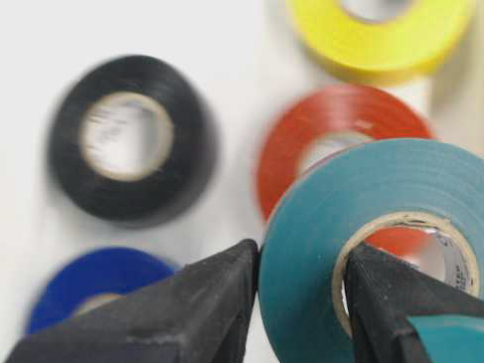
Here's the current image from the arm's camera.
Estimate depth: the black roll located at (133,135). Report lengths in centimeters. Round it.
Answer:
27 cm
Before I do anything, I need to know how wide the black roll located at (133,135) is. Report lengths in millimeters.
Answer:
67 mm
